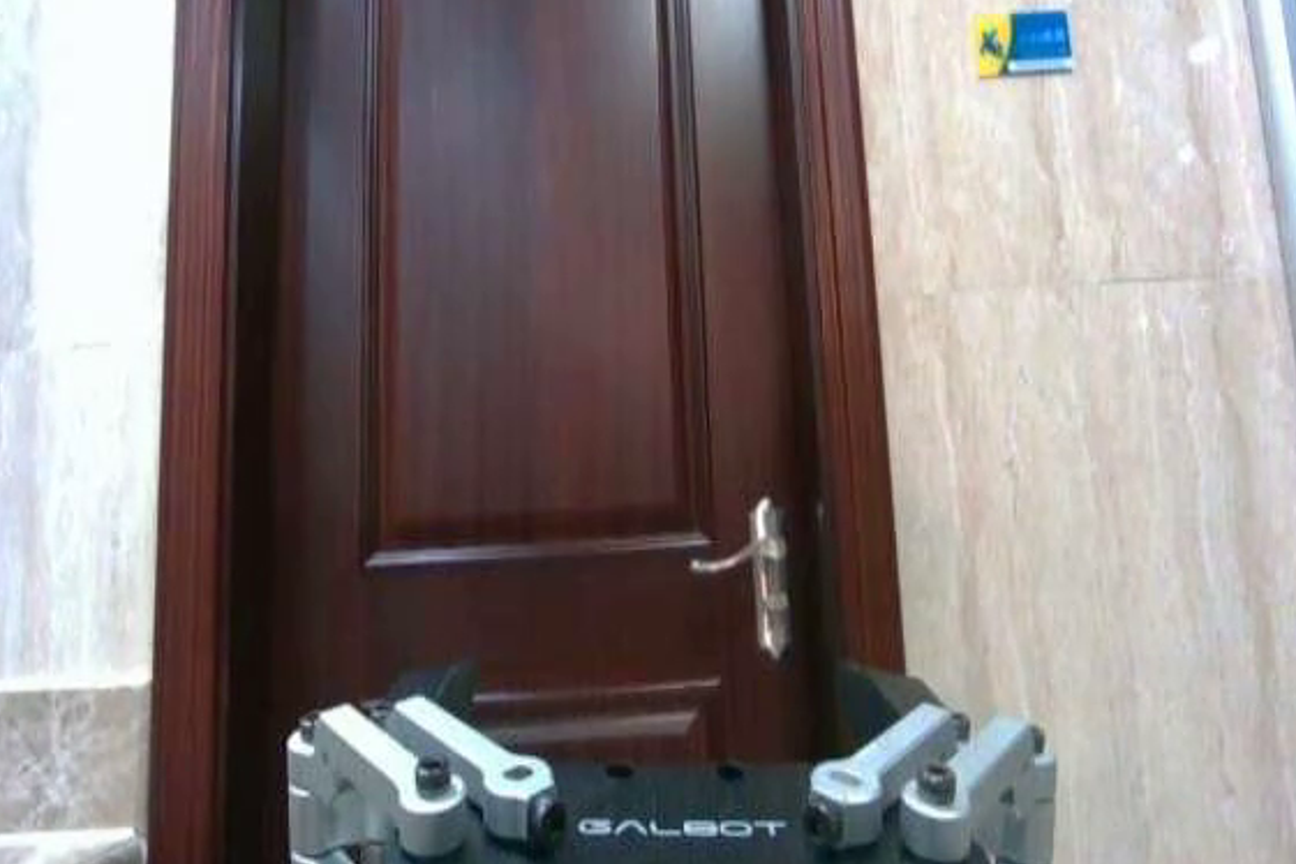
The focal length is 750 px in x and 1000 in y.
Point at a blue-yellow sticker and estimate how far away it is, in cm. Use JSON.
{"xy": [1013, 40], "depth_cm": 93.3}
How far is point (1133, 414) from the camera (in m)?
0.874
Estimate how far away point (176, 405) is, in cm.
83.8
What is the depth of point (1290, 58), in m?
0.904
